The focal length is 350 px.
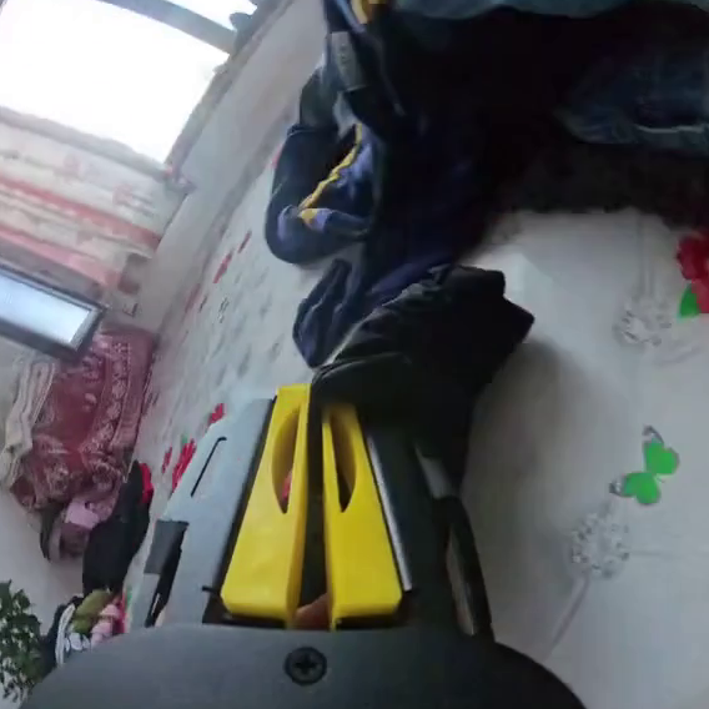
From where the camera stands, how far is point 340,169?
0.431m

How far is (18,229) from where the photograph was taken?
125.4 cm

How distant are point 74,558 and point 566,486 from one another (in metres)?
1.936

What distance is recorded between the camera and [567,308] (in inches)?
8.44

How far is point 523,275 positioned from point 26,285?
2555 millimetres

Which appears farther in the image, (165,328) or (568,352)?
(165,328)

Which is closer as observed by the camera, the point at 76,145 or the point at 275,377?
the point at 275,377

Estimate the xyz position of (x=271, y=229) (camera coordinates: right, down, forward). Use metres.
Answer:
(-0.135, -0.216, 0.568)

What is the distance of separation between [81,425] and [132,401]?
29.9 centimetres

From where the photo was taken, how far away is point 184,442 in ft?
2.445

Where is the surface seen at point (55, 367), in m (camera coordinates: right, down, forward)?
(-1.526, 0.025, 1.378)

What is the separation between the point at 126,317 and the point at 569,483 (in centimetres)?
217.5

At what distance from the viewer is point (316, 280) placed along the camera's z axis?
52.8cm

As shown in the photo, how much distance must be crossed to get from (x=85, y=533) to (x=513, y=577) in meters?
1.683

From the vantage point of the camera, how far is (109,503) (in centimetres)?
117.8

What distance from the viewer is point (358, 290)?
38.0 cm

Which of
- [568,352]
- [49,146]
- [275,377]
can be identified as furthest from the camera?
[49,146]

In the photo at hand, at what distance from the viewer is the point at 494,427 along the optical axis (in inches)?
8.61

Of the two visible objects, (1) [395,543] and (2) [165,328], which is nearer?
(1) [395,543]

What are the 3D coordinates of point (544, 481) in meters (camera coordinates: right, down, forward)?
(0.111, 0.068, 0.178)

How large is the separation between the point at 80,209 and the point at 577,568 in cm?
211.9

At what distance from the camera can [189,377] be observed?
0.957 m

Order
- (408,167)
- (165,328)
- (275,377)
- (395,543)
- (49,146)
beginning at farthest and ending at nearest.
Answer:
(165,328) → (49,146) → (275,377) → (408,167) → (395,543)
